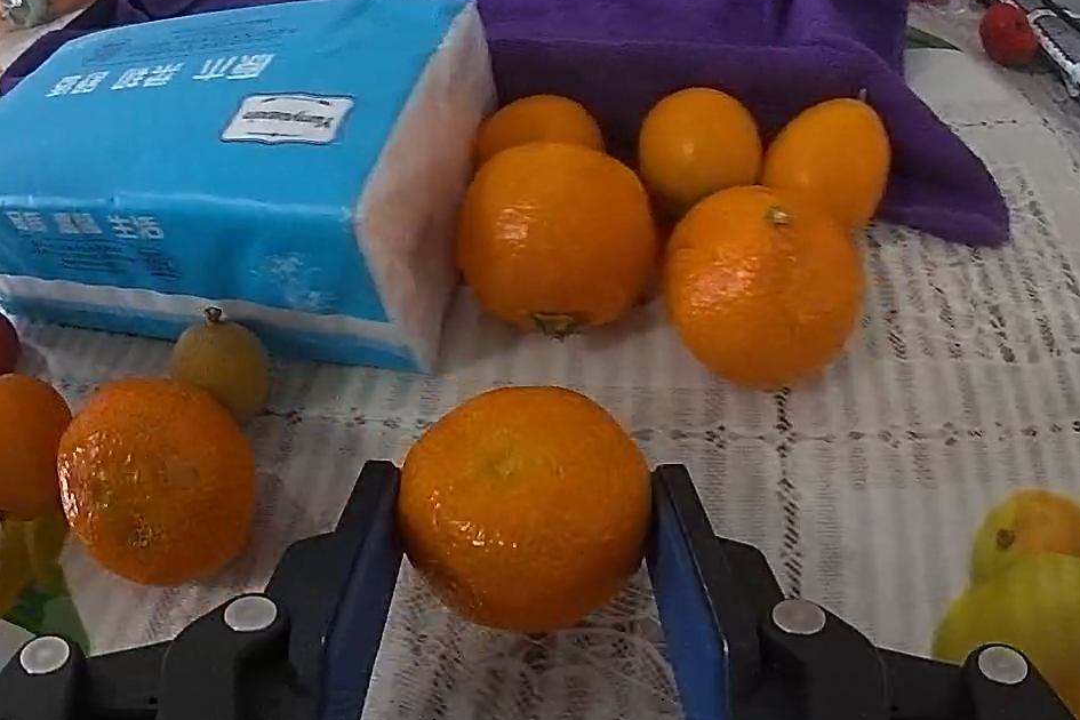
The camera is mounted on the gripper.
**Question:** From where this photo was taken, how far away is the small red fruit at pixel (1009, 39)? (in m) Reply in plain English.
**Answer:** 0.226 m or so.

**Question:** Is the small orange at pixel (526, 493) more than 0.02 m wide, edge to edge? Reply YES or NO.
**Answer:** YES

